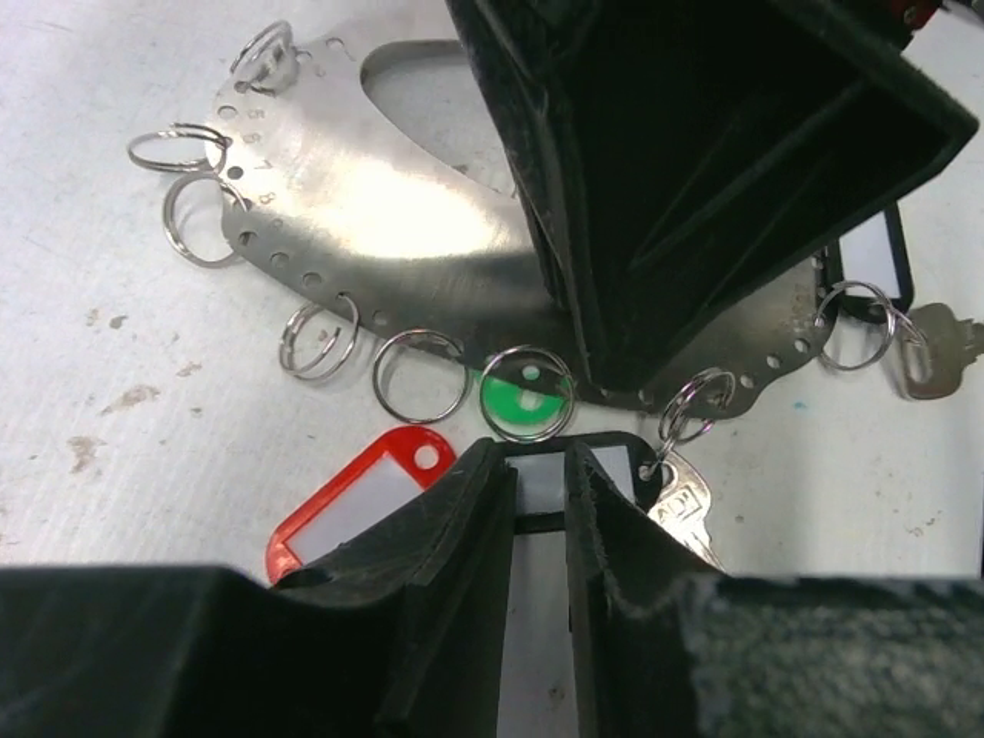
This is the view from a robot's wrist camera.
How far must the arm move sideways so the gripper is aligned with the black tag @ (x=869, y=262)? Right 9 cm
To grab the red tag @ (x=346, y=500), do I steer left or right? Left
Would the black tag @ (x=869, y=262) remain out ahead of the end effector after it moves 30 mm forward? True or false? True
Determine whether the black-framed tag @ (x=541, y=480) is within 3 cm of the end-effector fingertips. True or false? True
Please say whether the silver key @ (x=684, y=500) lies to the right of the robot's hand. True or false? True
